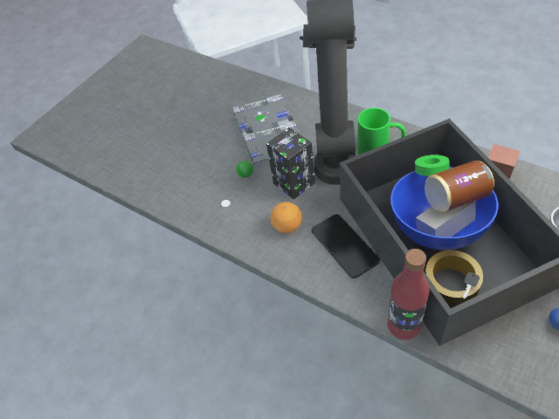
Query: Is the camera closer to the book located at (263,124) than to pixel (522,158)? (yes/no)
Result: yes
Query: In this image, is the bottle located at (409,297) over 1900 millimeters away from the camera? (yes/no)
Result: no
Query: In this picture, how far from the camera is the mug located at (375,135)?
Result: 1167 millimeters
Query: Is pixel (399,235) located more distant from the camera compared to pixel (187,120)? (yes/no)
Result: no
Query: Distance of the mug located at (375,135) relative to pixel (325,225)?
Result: 228 millimeters
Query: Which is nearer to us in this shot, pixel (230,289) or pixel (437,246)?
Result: pixel (437,246)
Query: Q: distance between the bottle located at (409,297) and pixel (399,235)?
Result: 268 millimeters
